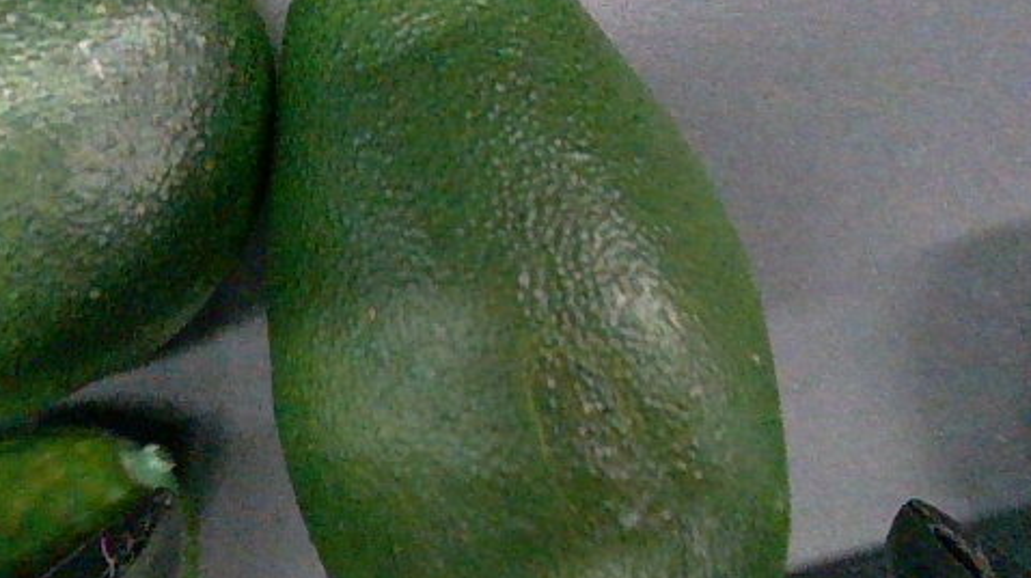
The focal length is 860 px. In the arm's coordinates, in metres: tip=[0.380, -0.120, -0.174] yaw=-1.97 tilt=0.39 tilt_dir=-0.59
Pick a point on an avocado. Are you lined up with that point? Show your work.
Avocado: at (529, 348)
Where the gripper would land: (531, 526)
Offset right in the image ≈ -0.005 m
Offset up in the image ≈ 0.025 m
Image right, in the arm's axes = (cos(yaw), sin(yaw)) = (cos(-1.97), sin(-1.97)) = (-0.389, -0.921)
Image up, in the arm's axes = (-sin(yaw), cos(yaw)) = (0.921, -0.389)
Move = offset right × image right + offset up × image up = -0.005 × (-0.389, -0.921) + 0.025 × (0.921, -0.389) = (0.025, -0.005) m
Goal = tip + move = (0.380, -0.120) + (0.025, -0.005) = (0.405, -0.125) m
Distance to move = √(0.025² + (-0.005)²) = 0.025 m
Lined up (within 0.02 m)? 0.025 ≥ 0.02, so no
